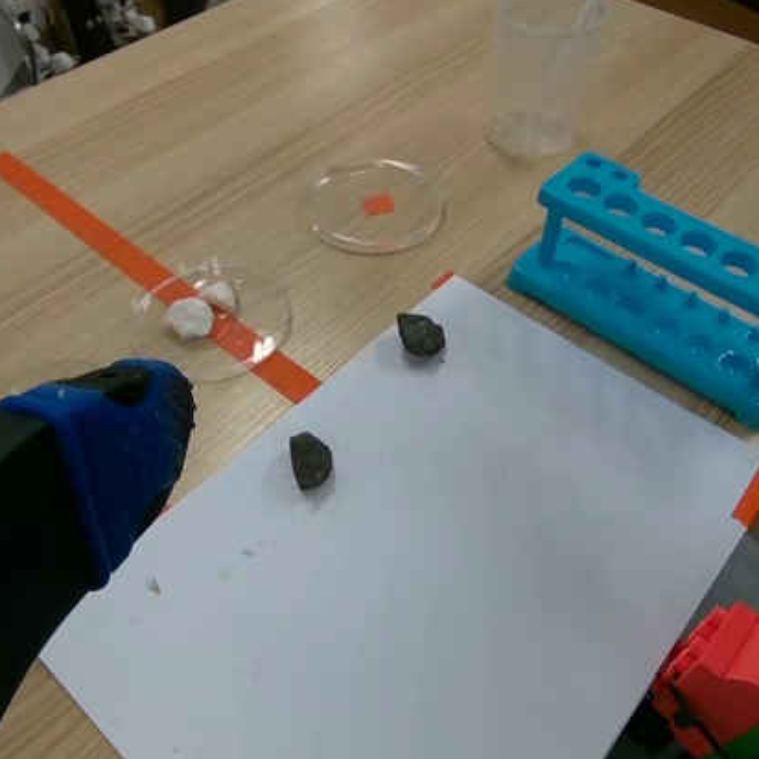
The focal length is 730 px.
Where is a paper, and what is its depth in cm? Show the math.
Location: (450, 618)
Endpoints: (213, 475), (619, 730)
Size in pixels = sqrt((619 - 213)^2 + (730 - 475)^2) = 479 px
Actual size: about 21.1 cm
Depth = focal length * actual size / size in pixels = 730 * 21.1 / 479 = 32.2 cm
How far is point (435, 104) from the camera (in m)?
0.57
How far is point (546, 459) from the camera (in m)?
0.36
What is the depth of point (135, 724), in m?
0.28
